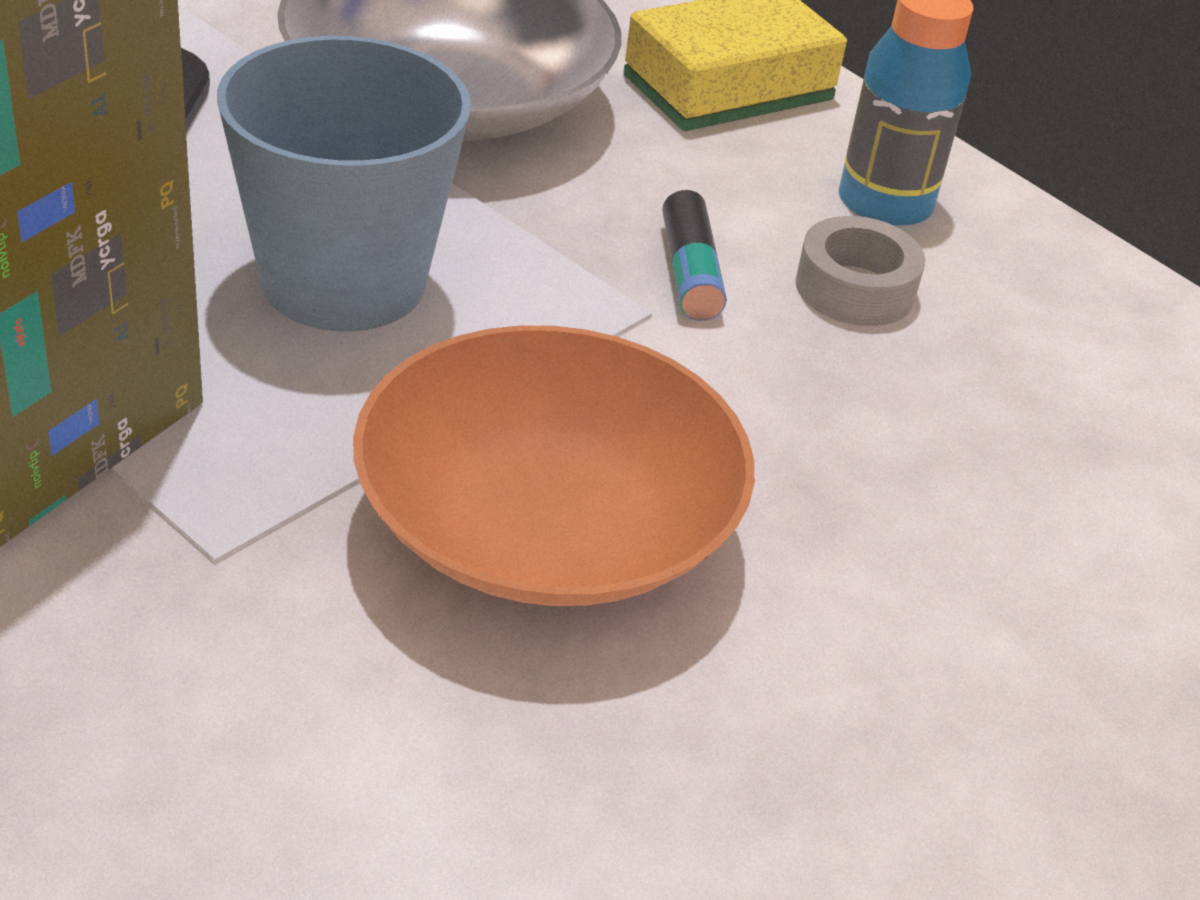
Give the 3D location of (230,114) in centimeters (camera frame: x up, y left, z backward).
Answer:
(11.5, 12.7, -59.5)

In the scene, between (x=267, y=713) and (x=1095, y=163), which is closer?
(x=267, y=713)

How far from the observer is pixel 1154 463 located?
25.03 inches

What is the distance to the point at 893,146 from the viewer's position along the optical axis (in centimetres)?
71.4

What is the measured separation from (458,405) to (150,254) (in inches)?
4.53

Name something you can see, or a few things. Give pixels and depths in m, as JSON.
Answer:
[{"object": "bottle", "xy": [908, 113], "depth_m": 0.702}, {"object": "sponge", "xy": [732, 59], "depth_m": 0.766}]

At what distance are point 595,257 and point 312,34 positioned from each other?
17.8 cm

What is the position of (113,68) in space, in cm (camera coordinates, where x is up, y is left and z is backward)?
(10.8, 13.8, -49.1)

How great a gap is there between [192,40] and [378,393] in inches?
11.88

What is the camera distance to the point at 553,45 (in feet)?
2.603

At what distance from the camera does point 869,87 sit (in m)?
0.710

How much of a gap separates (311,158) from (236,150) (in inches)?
1.33

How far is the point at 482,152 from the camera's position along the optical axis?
0.747m

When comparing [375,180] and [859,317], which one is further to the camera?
[859,317]

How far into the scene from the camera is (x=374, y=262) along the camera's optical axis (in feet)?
2.024

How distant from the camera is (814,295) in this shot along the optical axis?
2.240 ft

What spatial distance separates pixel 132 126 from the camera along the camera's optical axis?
50.9 centimetres

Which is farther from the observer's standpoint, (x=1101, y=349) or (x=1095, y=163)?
(x=1095, y=163)
